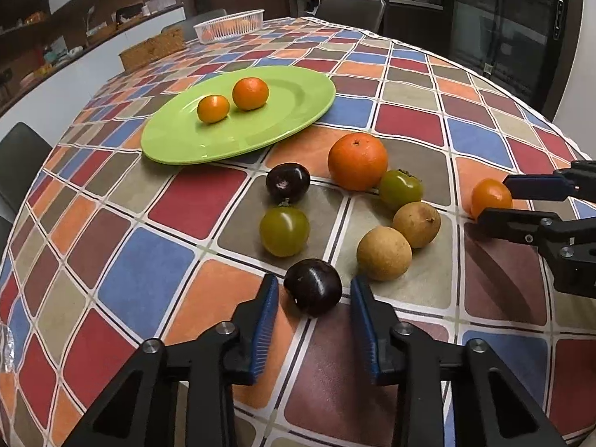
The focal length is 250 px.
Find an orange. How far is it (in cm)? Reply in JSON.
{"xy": [359, 156], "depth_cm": 15.1}
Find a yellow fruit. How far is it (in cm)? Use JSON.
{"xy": [384, 255], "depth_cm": 11.6}
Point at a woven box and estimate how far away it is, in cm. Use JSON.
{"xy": [157, 47], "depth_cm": 62.0}
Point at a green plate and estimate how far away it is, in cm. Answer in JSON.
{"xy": [301, 93], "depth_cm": 25.7}
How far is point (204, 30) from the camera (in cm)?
61.6
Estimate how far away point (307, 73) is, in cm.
27.9
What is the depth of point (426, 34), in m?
1.769
